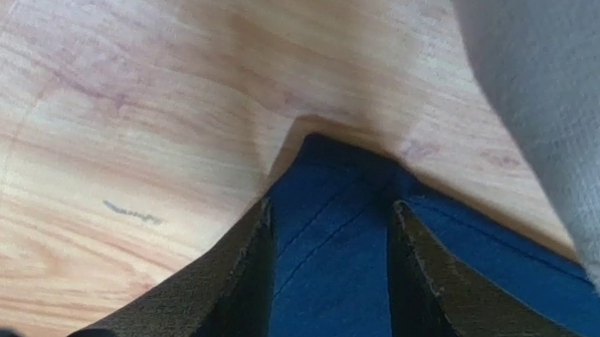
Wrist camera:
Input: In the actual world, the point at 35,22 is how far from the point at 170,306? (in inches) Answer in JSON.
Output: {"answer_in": 2.6}
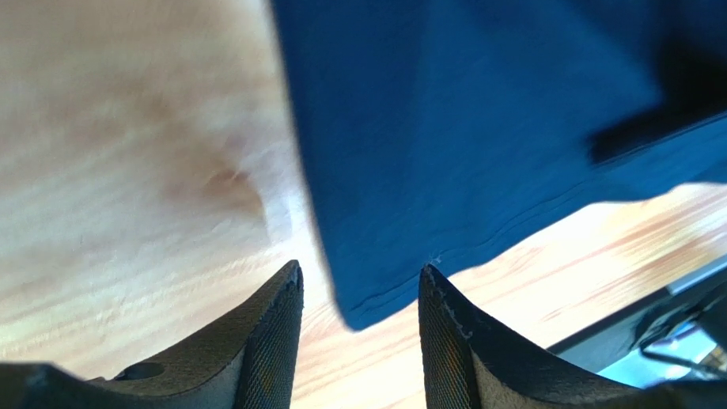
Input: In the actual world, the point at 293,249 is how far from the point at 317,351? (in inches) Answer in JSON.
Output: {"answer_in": 3.0}
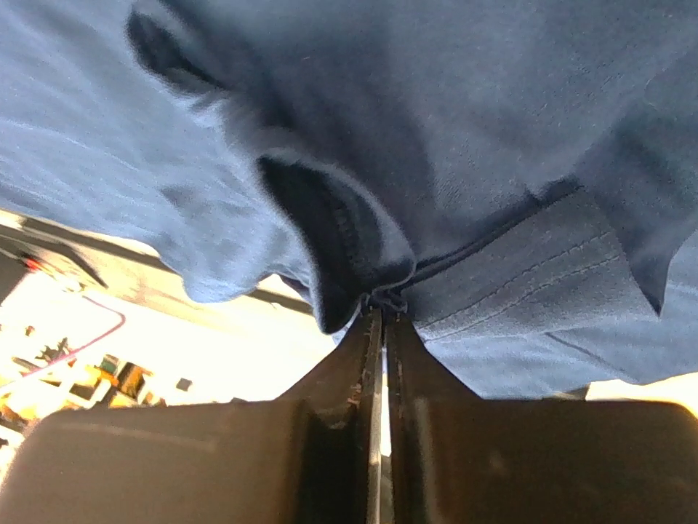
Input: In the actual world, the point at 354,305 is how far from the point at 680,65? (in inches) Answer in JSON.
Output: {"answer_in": 4.4}
